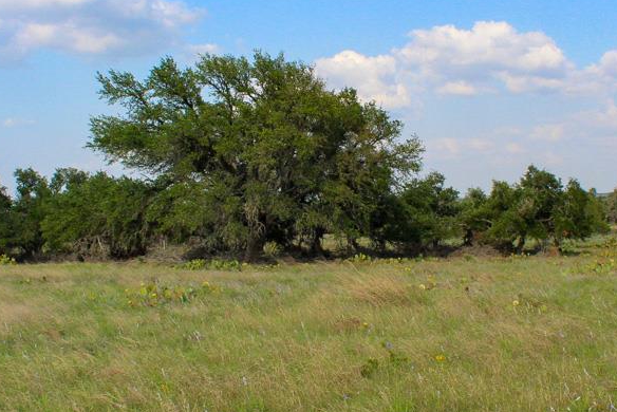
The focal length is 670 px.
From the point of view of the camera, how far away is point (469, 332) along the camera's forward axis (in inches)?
298

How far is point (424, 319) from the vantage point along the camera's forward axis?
27.8ft

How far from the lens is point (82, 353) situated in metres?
7.43

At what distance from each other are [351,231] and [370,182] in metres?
2.23

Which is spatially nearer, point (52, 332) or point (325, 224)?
point (52, 332)

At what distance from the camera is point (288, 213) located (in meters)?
27.0

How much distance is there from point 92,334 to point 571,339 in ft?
18.6

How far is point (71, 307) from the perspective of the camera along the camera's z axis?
11013mm

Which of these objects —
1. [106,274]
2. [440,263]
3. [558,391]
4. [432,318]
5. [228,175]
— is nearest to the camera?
[558,391]

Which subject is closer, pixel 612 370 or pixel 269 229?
pixel 612 370

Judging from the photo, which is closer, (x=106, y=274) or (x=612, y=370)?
(x=612, y=370)

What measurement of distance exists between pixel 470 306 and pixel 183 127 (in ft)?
65.2

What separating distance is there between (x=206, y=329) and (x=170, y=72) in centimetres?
2158

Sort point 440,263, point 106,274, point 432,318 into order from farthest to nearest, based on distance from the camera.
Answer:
point 440,263, point 106,274, point 432,318

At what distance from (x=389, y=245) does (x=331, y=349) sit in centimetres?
2771

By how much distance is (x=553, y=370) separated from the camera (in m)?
5.82

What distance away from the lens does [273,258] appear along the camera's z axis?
29.1 m

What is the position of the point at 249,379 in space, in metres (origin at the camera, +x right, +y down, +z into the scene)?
(-0.50, 1.51, 5.95)

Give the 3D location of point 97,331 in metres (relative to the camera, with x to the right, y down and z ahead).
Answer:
(-2.68, 1.59, 8.80)

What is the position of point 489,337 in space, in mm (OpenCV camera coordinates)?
(1942, 1404, 7156)

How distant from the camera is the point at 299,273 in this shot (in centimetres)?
1801

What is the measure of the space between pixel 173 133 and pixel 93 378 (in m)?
21.6

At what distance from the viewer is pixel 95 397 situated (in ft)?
18.6
